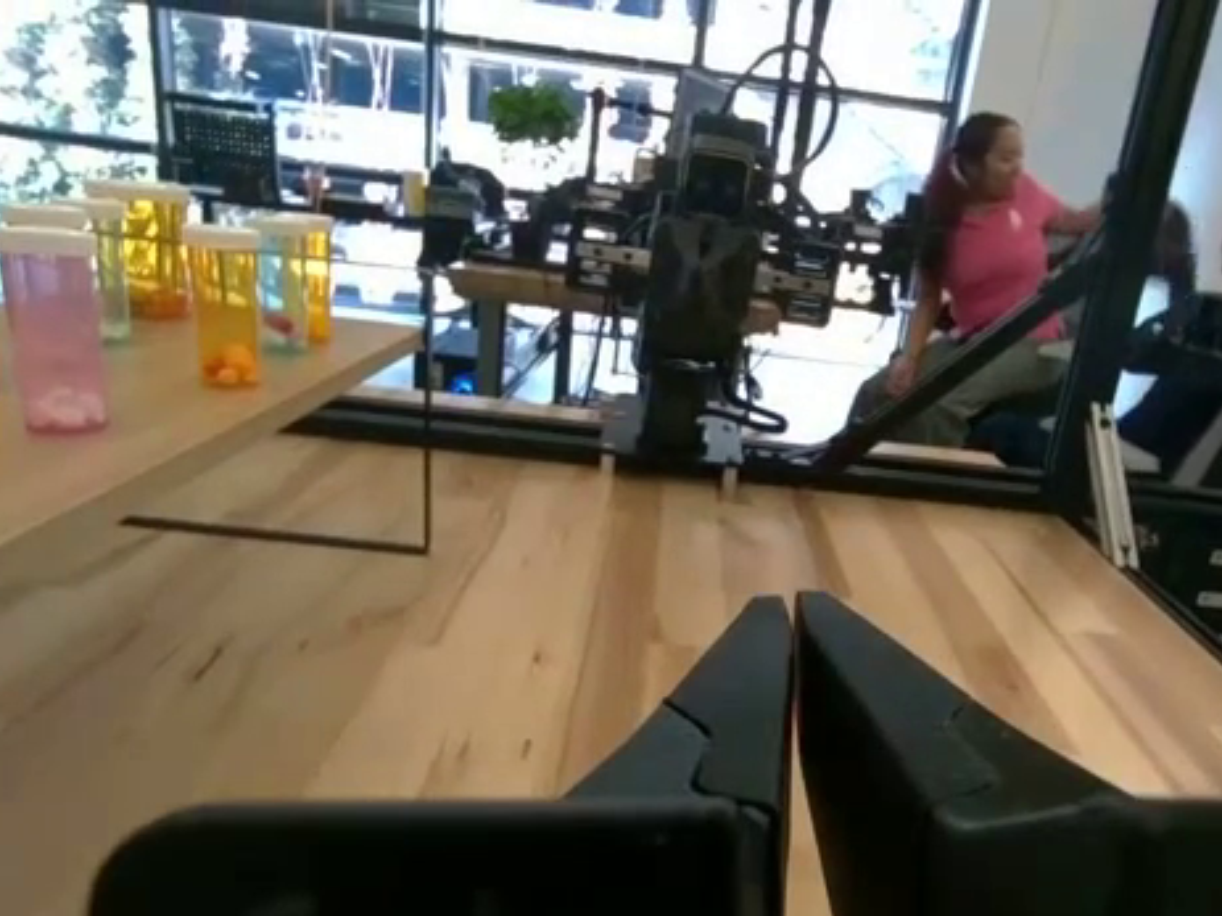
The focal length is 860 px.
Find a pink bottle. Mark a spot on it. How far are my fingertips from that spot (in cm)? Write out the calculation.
Where the fingertips would meet: at (787, 632), depth ~ 11.0 cm
Pink bottle: at (51, 299), depth ~ 25.8 cm
Ahead = object depth - fingertip depth = 25.8 - 11.0 = 14.8 cm
Right of the fingertips ~ -21.1 cm
Down from the fingertips ~ -7.5 cm
Distance = sqrt(ahead**2 + right**2 + down**2) = sqrt(14.8**2 + (-21.1)**2 + (-7.5)**2) = 26.8 cm
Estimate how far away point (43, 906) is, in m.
0.280
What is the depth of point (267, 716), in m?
0.384
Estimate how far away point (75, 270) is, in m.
0.260
